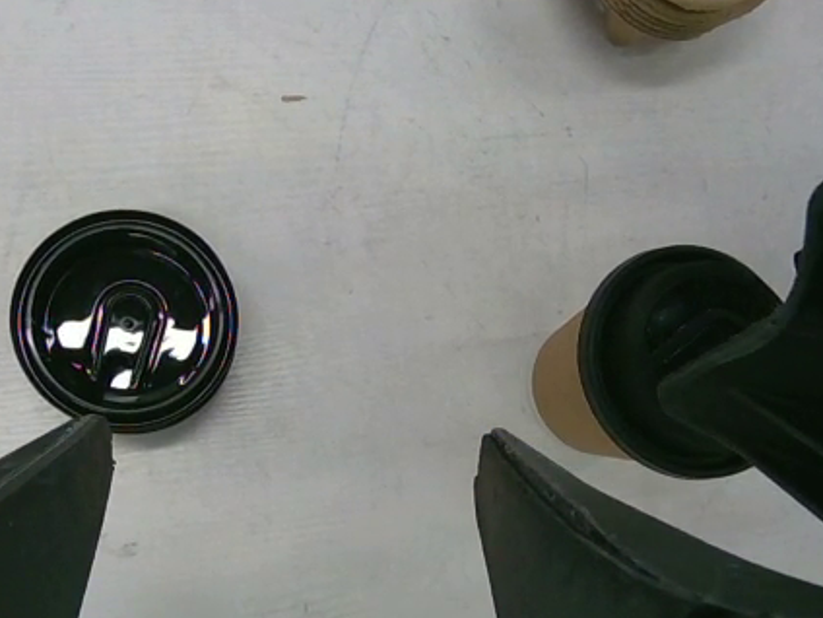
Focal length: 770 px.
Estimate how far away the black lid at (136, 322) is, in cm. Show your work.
True span: about 9.0 cm
Edges: (19, 277), (231, 359)
Span in the image = sqrt((231 - 19)^2 + (359 - 277)^2) = 227 px
Distance = focal length * true span / span in the image = 770 * 9.0 / 227 = 30.5 cm
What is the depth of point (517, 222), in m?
0.388
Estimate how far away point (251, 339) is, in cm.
36.0
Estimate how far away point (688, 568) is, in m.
0.079
